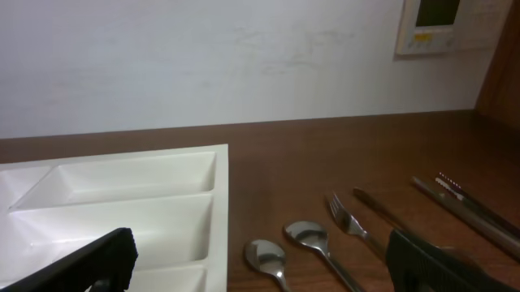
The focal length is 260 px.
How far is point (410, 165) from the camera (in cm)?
43.8
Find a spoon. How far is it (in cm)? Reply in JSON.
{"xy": [264, 254], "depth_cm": 29.4}
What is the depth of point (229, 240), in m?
0.318
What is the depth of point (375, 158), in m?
0.463
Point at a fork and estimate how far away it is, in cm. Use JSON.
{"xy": [347, 223], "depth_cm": 32.7}
